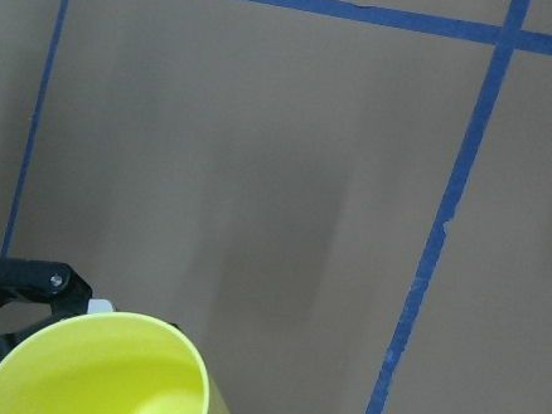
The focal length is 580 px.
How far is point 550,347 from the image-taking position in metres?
0.277

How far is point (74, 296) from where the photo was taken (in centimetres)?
25.1

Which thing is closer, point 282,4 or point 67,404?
point 67,404

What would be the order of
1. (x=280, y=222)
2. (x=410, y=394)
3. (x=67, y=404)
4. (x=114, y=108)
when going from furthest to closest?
(x=114, y=108) → (x=280, y=222) → (x=410, y=394) → (x=67, y=404)

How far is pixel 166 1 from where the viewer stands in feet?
1.511

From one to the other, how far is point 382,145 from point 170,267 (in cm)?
19.0

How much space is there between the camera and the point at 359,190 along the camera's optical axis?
13.68 inches

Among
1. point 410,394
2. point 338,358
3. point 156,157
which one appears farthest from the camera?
point 156,157

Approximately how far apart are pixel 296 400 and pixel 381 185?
0.481 ft

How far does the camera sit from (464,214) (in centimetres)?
30.8

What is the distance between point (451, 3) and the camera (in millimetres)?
321

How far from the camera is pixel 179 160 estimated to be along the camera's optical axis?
0.441 meters

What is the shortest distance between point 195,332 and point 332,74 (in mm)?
204

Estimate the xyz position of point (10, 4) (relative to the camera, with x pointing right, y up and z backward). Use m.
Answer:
(-0.257, 0.197, -0.593)

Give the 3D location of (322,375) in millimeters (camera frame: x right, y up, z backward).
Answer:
(28, -104, -354)

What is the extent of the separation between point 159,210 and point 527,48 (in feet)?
0.922

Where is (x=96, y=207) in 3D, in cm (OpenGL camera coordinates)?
(-14.8, 0.0, -49.5)

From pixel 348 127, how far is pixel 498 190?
10.0 cm

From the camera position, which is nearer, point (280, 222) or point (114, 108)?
point (280, 222)

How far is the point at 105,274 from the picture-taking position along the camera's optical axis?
1.584 feet

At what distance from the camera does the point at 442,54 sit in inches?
12.69

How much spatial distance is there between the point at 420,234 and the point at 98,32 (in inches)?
13.28

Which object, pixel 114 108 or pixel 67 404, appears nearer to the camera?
pixel 67 404
